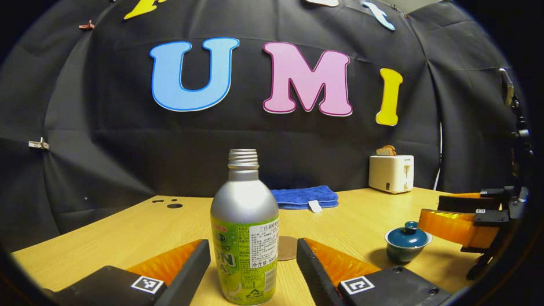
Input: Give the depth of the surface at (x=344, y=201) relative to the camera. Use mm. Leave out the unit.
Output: 552
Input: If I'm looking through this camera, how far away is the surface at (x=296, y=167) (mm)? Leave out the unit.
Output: 625
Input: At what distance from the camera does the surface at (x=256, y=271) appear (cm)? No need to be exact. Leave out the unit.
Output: 13
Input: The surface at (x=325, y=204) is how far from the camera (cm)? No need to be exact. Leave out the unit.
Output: 52
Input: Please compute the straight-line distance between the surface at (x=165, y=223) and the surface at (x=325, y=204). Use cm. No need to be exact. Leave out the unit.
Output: 44
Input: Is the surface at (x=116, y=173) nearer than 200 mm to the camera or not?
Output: no
